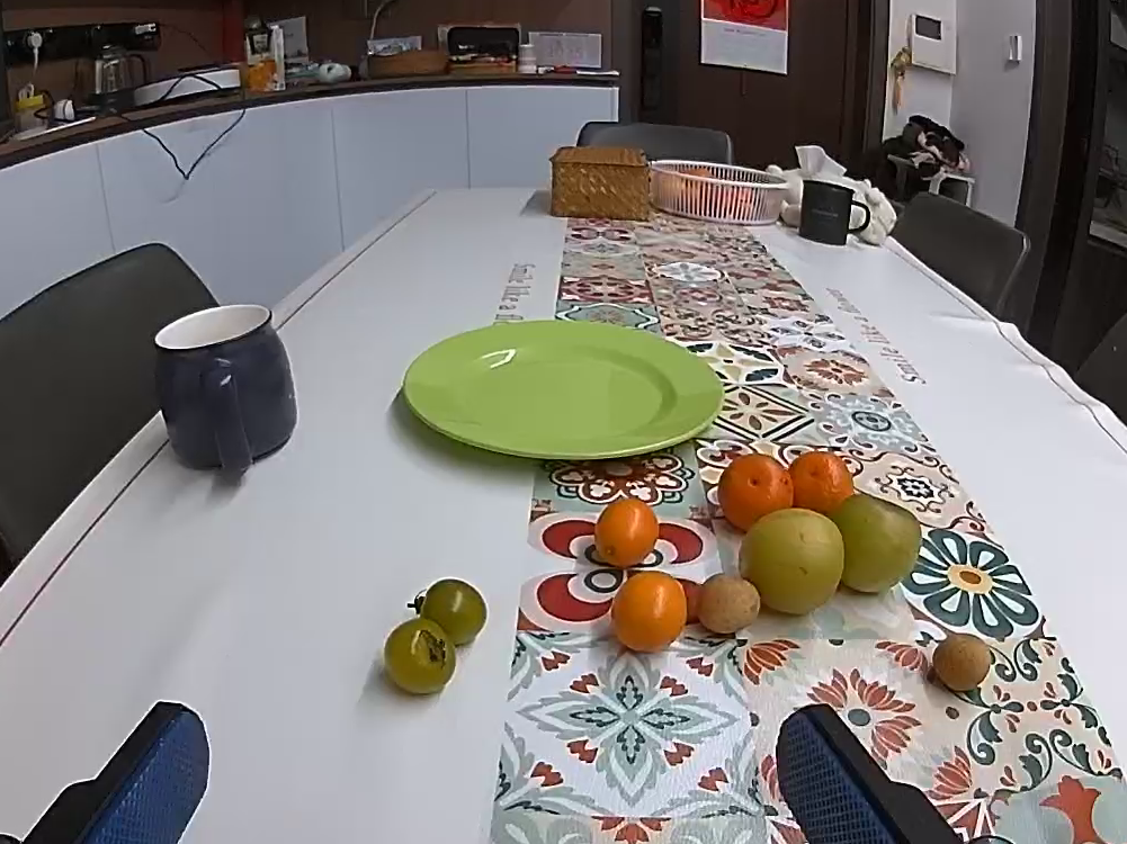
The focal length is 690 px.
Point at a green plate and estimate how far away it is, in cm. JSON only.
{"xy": [540, 391], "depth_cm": 48.9}
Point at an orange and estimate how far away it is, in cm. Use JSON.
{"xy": [753, 486], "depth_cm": 34.0}
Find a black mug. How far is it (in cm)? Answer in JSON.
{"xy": [221, 359], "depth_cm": 38.1}
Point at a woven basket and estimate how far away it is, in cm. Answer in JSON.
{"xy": [590, 181], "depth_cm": 99.6}
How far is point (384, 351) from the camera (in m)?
0.576
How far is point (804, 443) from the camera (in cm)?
43.6
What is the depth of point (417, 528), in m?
0.368
